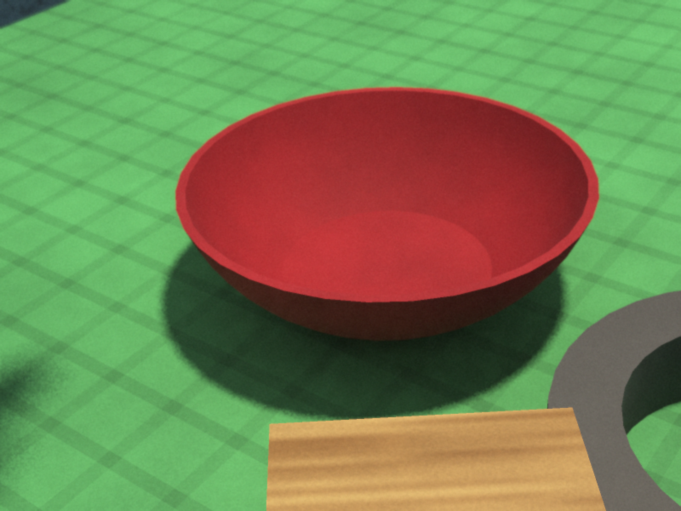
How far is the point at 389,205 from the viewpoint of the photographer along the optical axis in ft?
1.13

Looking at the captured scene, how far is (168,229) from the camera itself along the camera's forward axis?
1.144 ft

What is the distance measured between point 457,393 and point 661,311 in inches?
2.31

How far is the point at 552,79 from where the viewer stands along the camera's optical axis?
0.44 metres

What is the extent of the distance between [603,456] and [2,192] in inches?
9.95

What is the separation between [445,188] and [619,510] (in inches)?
6.22

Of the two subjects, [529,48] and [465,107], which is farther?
[529,48]

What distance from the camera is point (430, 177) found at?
0.35 m

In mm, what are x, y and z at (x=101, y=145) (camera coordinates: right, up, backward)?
(-98, 45, -404)

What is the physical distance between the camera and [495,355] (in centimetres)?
28.5

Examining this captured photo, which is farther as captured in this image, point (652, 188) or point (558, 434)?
point (652, 188)

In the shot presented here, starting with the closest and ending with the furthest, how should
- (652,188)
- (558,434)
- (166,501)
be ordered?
1. (558,434)
2. (166,501)
3. (652,188)

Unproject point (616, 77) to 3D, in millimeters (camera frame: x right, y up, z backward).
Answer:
(122, 79, -436)

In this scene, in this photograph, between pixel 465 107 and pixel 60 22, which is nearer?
pixel 465 107

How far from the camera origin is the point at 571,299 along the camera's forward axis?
0.30 meters

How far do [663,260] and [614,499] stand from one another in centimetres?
13.1

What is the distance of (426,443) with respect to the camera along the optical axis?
187 millimetres

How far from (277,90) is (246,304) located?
0.16m

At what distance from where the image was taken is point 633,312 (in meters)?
0.26

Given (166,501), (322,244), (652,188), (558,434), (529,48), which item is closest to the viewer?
(558,434)

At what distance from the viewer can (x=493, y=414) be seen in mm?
192

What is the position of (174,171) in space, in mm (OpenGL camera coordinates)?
(-64, 32, -383)

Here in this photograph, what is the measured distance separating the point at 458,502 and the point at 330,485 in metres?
0.02
